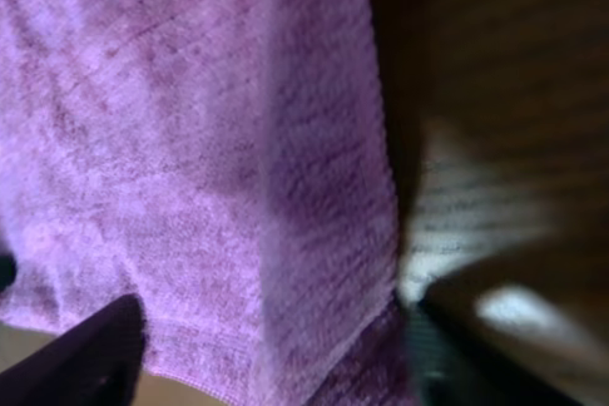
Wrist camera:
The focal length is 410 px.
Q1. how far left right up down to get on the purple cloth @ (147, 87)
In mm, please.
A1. left 40 millimeters, up 45 millimeters

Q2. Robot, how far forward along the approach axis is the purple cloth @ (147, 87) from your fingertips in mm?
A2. 55 millimeters

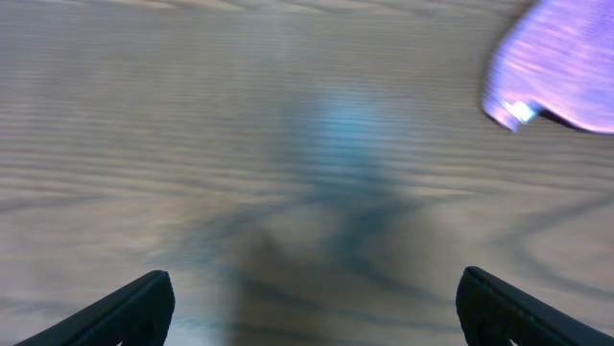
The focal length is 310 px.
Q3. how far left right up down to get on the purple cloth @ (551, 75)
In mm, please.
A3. right 209 millimeters, up 31 millimeters

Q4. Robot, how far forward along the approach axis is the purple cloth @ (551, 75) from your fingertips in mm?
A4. 207 millimeters

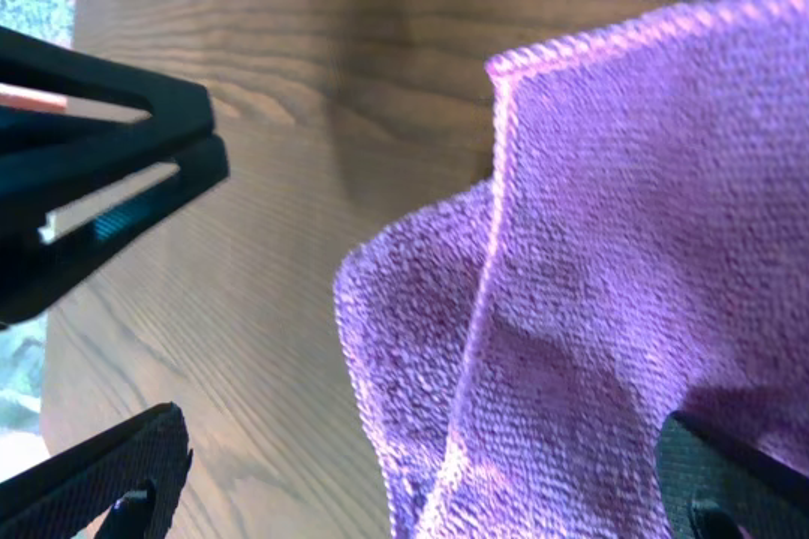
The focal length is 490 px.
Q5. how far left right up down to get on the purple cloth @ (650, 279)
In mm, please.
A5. right 58 millimeters, up 19 millimeters

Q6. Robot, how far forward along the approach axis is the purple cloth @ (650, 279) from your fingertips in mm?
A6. 36 millimeters

